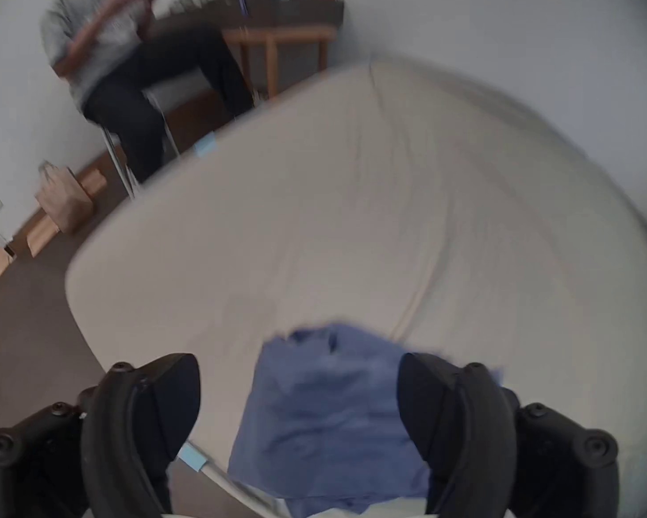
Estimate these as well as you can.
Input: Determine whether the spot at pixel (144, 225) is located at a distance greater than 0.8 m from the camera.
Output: no
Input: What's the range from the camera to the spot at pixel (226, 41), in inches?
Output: 27.1
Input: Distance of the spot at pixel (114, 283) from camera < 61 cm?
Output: yes
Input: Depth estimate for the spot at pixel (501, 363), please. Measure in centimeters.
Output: 28.6
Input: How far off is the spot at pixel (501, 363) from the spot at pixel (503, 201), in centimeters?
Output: 38.8
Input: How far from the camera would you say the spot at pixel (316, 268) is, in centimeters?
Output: 34.8
